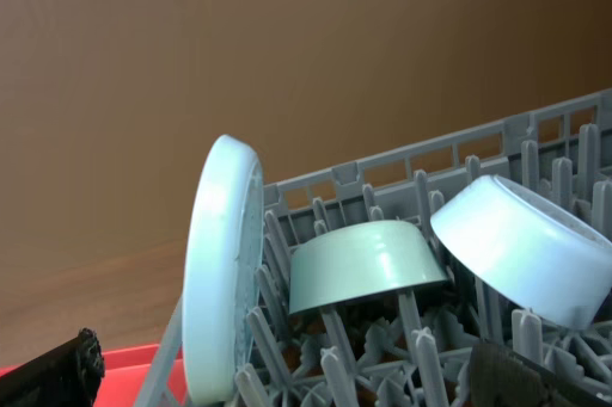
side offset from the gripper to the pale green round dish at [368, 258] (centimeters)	right: 5.4
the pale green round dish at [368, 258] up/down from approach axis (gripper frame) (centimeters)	down: 6.1
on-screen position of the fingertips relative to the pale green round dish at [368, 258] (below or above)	below
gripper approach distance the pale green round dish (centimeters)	14.8
